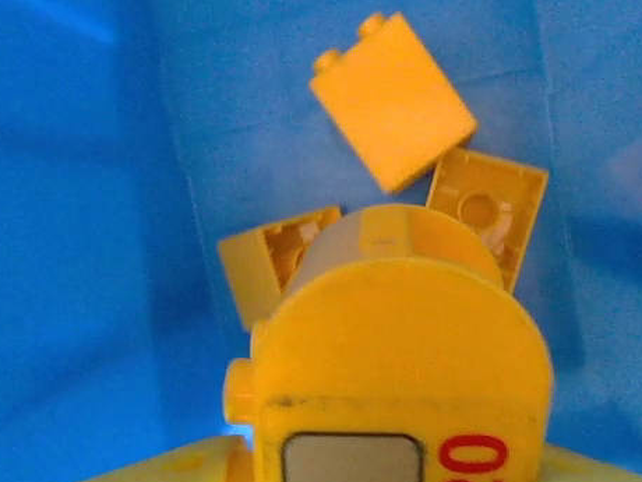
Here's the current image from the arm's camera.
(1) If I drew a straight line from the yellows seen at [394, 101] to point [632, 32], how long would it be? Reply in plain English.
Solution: I'd say 6.1 cm.
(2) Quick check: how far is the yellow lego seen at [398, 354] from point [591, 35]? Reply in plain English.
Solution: That's roughly 10.9 cm.
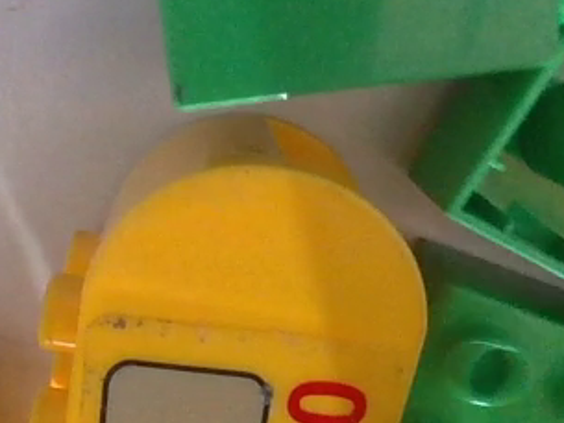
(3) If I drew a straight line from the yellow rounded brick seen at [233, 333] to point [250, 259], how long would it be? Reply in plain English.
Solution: I'd say 0.9 cm.
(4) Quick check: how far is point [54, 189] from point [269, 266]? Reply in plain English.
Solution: That's roughly 4.1 cm.
